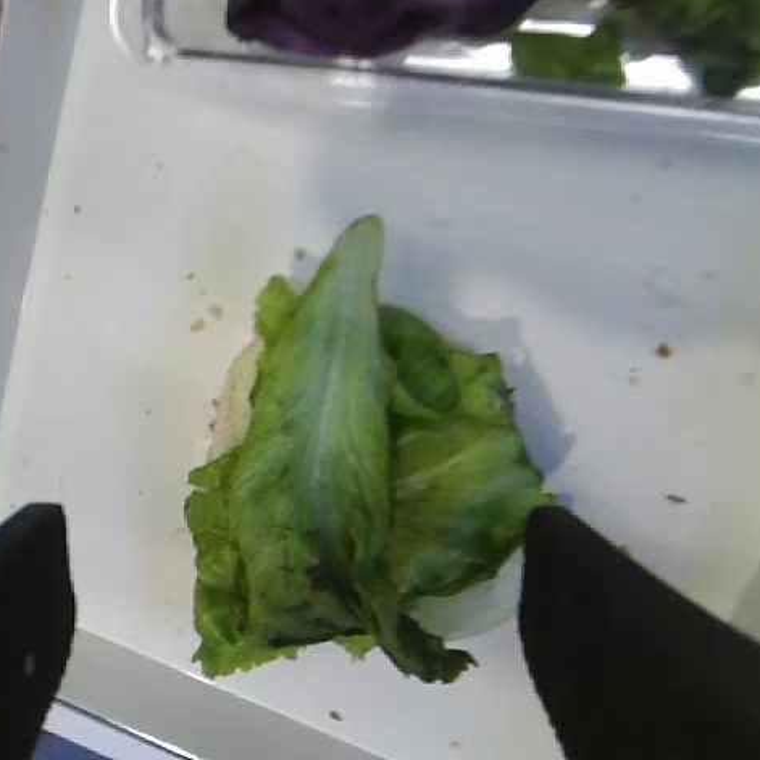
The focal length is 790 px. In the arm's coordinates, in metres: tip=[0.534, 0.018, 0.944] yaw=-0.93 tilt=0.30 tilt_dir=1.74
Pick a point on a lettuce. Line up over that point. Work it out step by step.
Lettuce: at (359, 471)
Spot straight below the gripper: (382, 404)
Offset right in the picture: about -0.005 m
Offset up in the picture: about -0.016 m
Picture right, in the arm's axes = (cos(yaw), sin(yaw)) = (cos(-0.93), sin(-0.93)) = (0.598, -0.802)
Picture up, in the arm's axes = (-sin(yaw), cos(yaw)) = (0.802, 0.598)
Move = offset right * picture right + offset up * picture up = -0.005 * (0.598, -0.802) + (-0.016) * (0.802, 0.598) = (-0.016, -0.006) m
New position = tip + move = (0.534, 0.018) + (-0.016, -0.006) = (0.518, 0.012) m
Distance to move = sqrt((-0.016)^2 + (-0.006)^2) = 0.017 m
Already lined up (within 0.02 m)? 0.017 < 0.02, so yes
